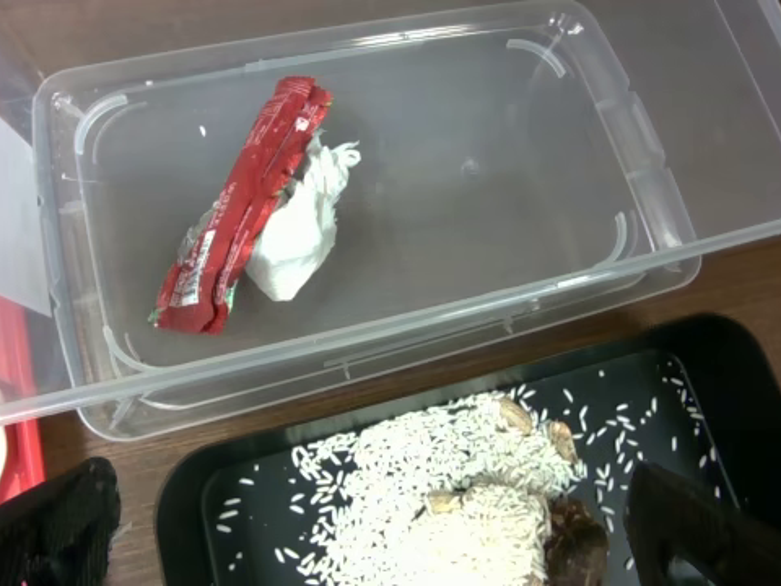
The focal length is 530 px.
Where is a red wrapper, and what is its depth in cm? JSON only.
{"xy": [204, 274], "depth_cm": 20.8}
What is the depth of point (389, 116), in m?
0.287
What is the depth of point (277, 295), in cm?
22.8
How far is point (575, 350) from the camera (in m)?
0.245
